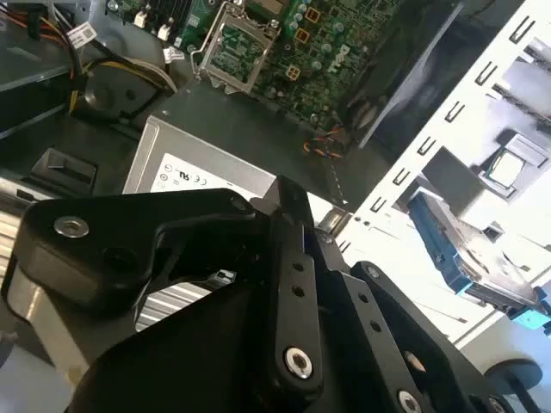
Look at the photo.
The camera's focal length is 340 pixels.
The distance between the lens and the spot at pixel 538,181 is 39.1 cm.
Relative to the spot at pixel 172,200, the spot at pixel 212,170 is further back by 12.0 cm.
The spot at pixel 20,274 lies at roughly 6.9 cm from the camera.
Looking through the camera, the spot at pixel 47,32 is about 28.8 cm away.
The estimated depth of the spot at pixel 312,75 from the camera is 32.1 cm.
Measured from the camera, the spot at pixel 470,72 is 16.9 cm away.
